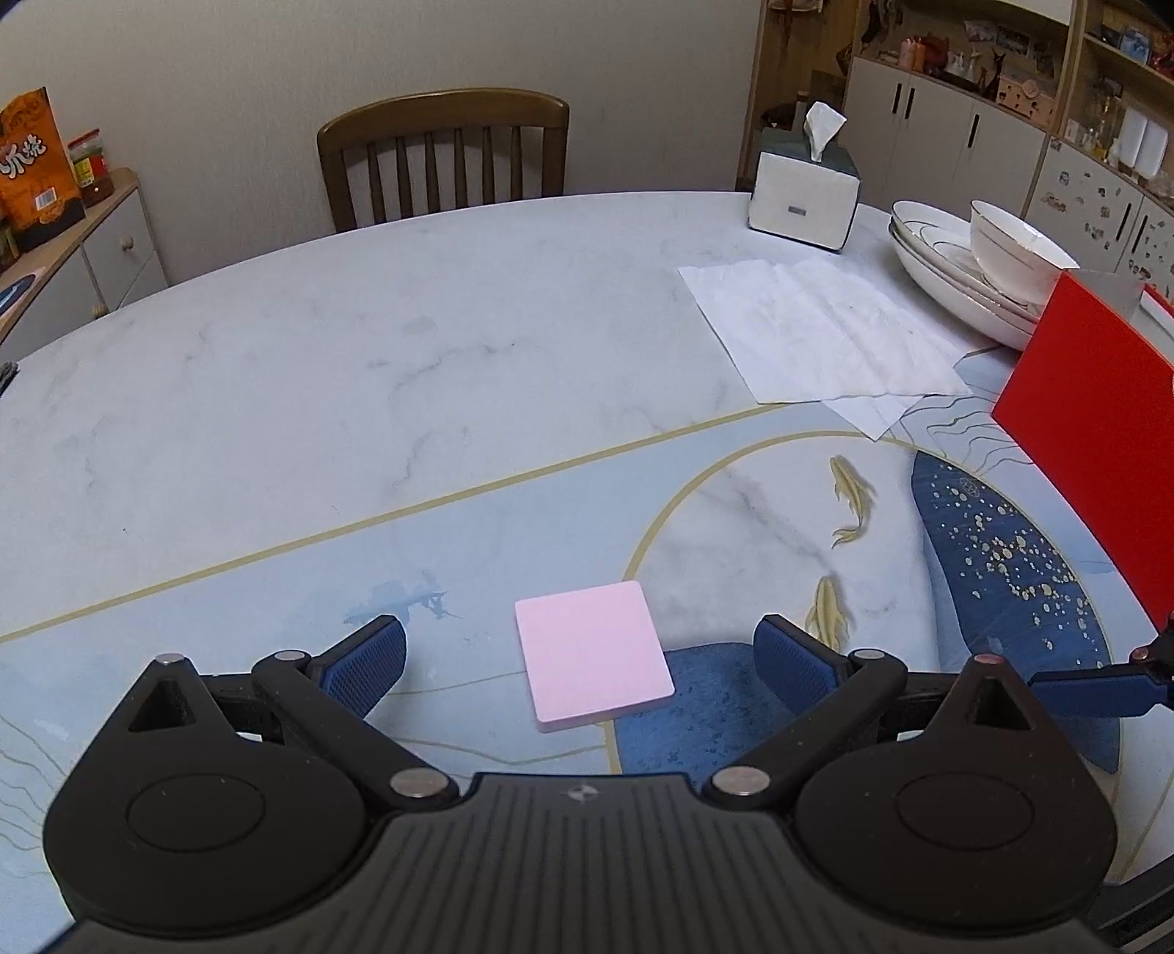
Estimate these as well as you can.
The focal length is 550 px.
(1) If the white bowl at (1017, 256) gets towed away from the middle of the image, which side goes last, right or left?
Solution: left
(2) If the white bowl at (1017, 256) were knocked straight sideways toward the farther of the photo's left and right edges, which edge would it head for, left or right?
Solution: left
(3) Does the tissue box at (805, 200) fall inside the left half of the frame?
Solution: no
